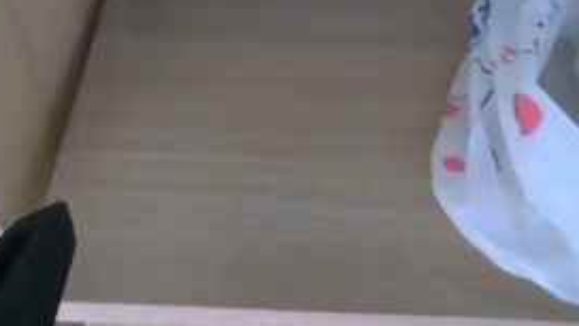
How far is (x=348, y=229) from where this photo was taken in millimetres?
496

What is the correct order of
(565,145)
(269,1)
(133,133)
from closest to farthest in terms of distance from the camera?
(565,145), (133,133), (269,1)

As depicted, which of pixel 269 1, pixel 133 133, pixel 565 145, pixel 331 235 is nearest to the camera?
pixel 565 145

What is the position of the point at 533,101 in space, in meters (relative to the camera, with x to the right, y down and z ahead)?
(0.153, -0.038, 0.466)

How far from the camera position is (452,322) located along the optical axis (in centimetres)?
45.6

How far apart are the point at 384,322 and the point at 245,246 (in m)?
0.106

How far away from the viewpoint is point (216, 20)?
25.29 inches

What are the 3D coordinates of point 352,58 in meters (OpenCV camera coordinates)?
(0.050, -0.085, 0.615)

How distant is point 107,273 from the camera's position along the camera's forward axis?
46.8 cm

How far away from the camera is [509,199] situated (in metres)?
0.459

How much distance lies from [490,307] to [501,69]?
164 mm

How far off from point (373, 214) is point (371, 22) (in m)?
0.211

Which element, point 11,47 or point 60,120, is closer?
point 11,47

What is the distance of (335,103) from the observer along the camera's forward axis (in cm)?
57.8

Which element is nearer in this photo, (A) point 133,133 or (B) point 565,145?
(B) point 565,145

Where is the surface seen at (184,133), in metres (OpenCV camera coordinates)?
(-0.082, -0.021, 0.552)

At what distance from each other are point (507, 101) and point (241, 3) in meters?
0.272

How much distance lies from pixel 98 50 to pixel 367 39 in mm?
226

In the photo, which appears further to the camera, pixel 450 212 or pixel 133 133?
pixel 133 133

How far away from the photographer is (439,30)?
2.107ft

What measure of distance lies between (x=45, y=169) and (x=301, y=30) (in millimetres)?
244

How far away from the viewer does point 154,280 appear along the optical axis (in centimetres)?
46.5

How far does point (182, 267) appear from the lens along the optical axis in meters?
0.472
